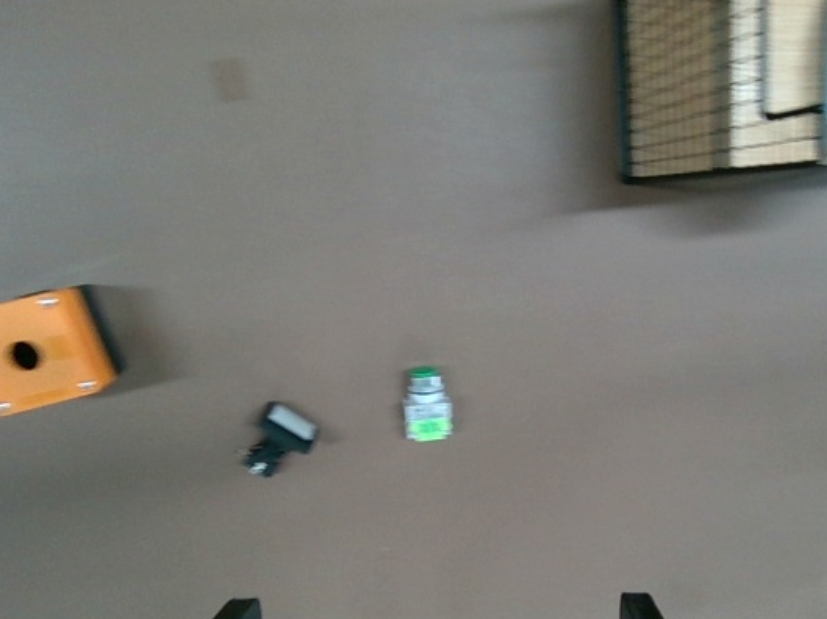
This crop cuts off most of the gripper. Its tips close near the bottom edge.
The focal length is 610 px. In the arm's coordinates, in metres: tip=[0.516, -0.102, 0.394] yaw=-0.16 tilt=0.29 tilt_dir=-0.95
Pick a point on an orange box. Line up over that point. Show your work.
Orange box: pixel (42, 343)
Going straight down, the gripper lands at: (379, 325)
Error right in the image: about -0.242 m
Error up in the image: about 0.017 m, after correcting for the viewing angle (in raw pixels, the point is below the landing spot)
Image right, in the arm's axes = (cos(yaw), sin(yaw)) = (cos(-0.16), sin(-0.16)) = (0.987, -0.159)
Image up, in the arm's axes = (-sin(yaw), cos(yaw)) = (0.159, 0.987)
Move = error right * image right + error up * image up = -0.242 * (0.987, -0.159) + 0.017 * (0.159, 0.987) = (-0.236, 0.055) m
New position = tip + move = (0.516, -0.102) + (-0.236, 0.055) = (0.280, -0.047) m
Distance to move = sqrt((-0.236)^2 + 0.055^2) = 0.242 m
Already lined up (within 0.02 m)? 0.242 >= 0.02, so no
